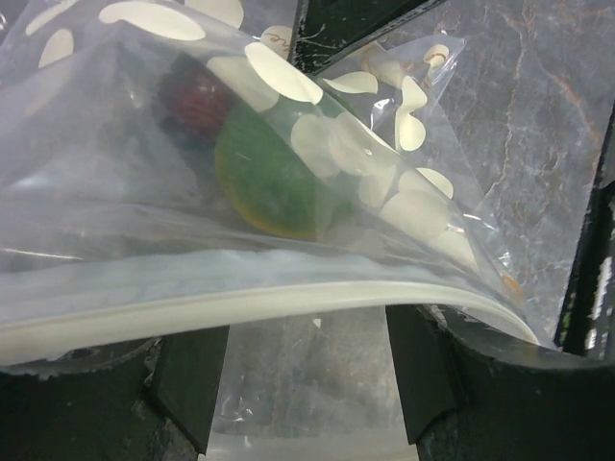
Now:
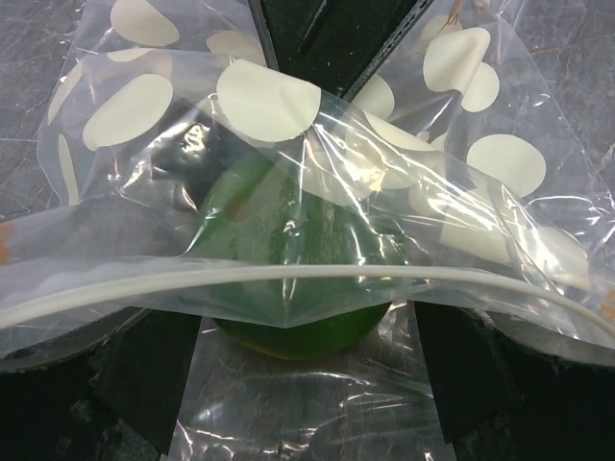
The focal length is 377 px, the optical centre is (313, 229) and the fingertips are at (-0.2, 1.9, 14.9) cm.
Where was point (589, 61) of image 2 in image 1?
[474, 137]
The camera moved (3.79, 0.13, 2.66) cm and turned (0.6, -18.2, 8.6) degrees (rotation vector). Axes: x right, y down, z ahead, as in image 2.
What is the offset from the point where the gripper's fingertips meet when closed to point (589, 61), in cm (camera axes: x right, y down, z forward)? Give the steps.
Match in image 1: (474, 137)
Lens distortion: small
Without the rotation = (474, 137) rotated by (-0.6, 18.2, -8.6) degrees = (622, 84)
Disparity in x = 622 - 589 = 33 px
Pixels from centre = 622 - 313 = 309 px
Depth = (focal length * move right - pixels from centre * move ahead) / disparity = (377 * 3.79 - 309 * 2.66) / 33 = (1428.83 - 821.94) / 33 = 606.89 / 33 = 18.4 cm
Right of the camera ~ 13.7 cm
Down from the camera ~ -8.3 cm
From the fingertips = (right, down, depth) - fingertips = (13.7, -8.3, 18.4) - (-0.2, 1.9, 14.9) = (13.9, -10.2, 3.5) cm
Would closing now pinch that exact spot? no
